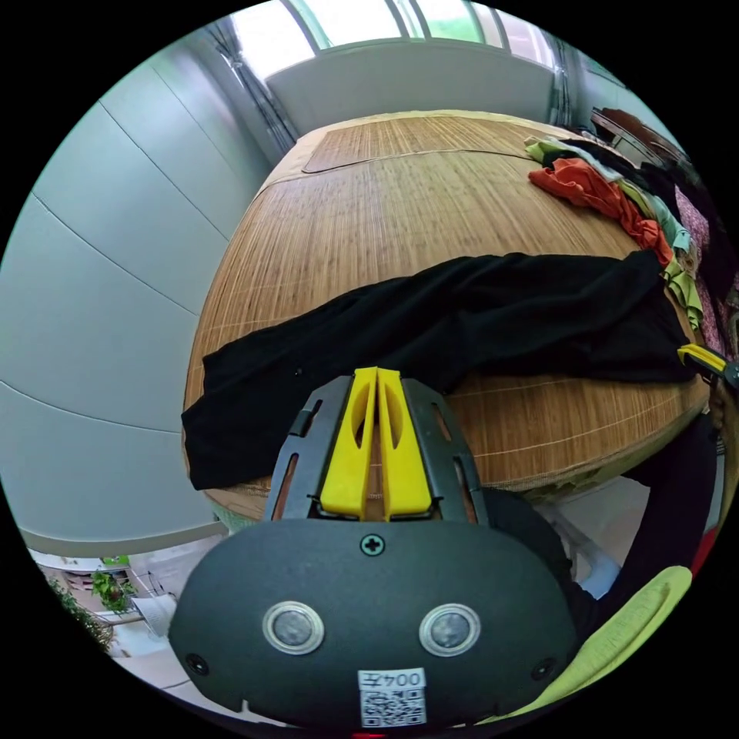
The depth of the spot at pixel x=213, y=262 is thirty-nine inches.
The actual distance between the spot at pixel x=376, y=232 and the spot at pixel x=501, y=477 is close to seventeen inches.
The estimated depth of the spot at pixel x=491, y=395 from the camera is nine inches.
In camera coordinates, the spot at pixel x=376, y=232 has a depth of fourteen inches.
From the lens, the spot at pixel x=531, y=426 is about eight inches away.
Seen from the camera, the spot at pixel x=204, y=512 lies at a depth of twenty-nine inches.
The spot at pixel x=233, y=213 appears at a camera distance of forty-three inches.
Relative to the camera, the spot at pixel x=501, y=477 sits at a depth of eight inches.
